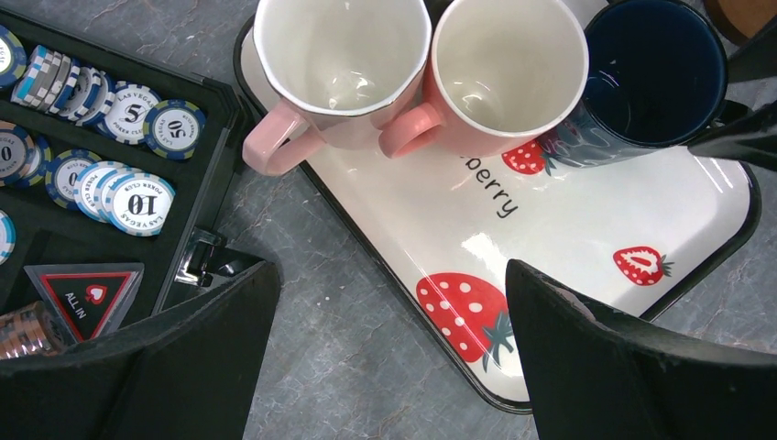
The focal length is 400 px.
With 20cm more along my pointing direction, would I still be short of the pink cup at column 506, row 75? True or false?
False
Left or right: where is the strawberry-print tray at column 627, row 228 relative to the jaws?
right
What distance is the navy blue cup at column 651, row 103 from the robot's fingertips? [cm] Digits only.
24.7
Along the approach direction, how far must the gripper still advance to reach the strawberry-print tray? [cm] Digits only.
10.7
